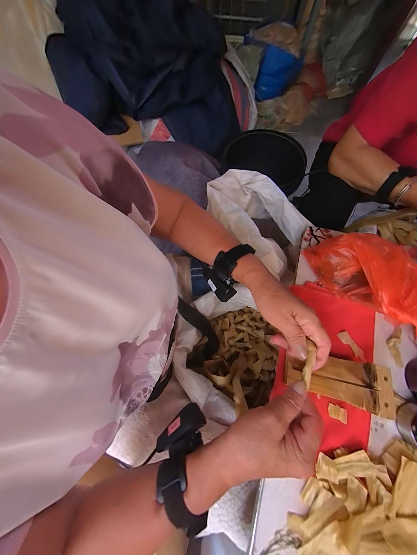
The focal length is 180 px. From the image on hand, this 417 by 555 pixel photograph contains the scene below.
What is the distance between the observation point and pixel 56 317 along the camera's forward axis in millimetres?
143

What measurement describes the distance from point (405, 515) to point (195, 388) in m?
0.317

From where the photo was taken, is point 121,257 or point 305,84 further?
point 305,84

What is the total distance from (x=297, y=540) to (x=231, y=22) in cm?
233.9

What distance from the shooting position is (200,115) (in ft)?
2.862

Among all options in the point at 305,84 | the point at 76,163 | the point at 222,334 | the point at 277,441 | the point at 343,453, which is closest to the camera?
the point at 76,163

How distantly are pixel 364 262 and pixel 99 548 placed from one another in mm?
473

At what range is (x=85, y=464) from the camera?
0.643 feet

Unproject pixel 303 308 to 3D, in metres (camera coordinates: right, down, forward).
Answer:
(0.124, 0.041, 0.233)

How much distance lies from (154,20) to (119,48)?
161 millimetres

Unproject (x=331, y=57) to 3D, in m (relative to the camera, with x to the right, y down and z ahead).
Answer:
(0.848, -1.517, 1.238)

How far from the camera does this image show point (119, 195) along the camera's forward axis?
20.5 cm

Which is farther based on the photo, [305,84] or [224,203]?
[305,84]

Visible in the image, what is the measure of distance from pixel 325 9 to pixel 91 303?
2052 mm

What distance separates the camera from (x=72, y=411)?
15.8 centimetres

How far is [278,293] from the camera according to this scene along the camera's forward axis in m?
0.244

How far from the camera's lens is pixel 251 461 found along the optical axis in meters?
0.173

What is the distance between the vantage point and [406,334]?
31.4 cm

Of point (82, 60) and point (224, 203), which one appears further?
point (82, 60)

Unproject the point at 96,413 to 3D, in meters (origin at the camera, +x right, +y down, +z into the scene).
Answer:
(-0.110, 0.134, 0.176)

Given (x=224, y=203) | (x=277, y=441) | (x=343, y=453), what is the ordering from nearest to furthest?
(x=277, y=441) → (x=343, y=453) → (x=224, y=203)

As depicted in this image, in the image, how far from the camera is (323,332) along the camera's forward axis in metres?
0.225

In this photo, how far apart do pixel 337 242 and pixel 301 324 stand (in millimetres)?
185
